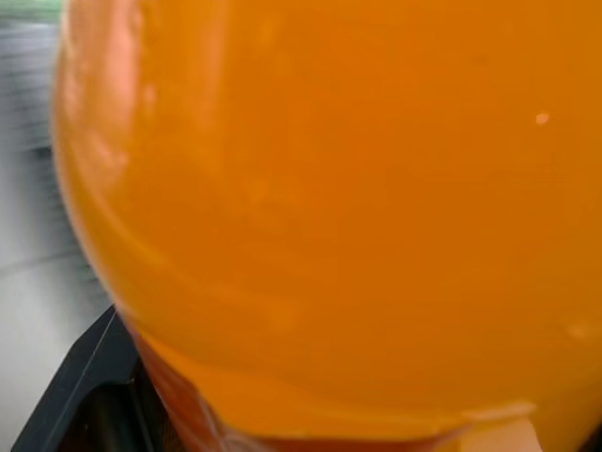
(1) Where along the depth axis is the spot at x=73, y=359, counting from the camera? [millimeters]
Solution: about 68 mm
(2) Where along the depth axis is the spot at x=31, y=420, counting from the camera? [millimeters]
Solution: about 65 mm
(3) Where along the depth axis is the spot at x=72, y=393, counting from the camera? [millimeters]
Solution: about 63 mm
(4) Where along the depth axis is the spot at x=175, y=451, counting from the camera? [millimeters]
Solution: about 66 mm
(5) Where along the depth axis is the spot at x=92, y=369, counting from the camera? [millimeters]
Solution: about 65 mm
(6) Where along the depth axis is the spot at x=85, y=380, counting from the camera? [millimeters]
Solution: about 64 mm
